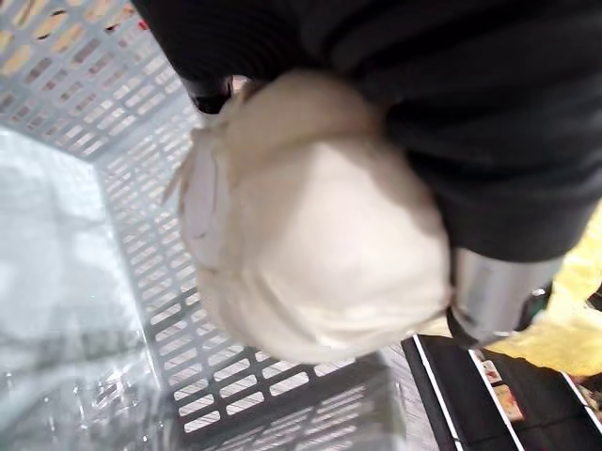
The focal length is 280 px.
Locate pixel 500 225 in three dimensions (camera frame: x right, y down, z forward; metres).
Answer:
(0.044, -0.002, 0.065)

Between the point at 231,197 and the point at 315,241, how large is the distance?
26mm

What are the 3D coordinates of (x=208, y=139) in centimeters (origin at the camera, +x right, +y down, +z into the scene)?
(-2.8, -2.6, 7.9)

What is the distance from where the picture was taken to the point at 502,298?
0.268ft

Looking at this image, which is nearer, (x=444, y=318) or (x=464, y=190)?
(x=464, y=190)

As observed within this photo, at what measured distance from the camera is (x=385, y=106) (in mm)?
67

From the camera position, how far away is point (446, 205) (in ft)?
0.24

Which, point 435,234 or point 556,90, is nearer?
point 556,90

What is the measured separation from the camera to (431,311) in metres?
0.09

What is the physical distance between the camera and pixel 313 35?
5.3 centimetres

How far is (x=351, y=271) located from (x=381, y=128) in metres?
0.03

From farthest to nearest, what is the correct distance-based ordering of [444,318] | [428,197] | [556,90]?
[444,318] > [428,197] > [556,90]

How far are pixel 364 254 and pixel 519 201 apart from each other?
0.110 feet

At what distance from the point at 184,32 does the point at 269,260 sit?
0.06 metres

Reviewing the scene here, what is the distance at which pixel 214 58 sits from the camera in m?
0.07

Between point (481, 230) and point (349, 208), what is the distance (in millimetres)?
34

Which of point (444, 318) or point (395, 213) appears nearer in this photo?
point (395, 213)

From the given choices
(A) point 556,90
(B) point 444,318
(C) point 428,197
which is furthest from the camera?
(B) point 444,318

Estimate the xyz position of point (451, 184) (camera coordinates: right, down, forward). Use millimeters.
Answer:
(33, -11, 65)

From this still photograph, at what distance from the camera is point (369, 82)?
5.6 cm

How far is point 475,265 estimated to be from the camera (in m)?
0.08

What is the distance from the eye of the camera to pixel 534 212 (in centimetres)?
6.0
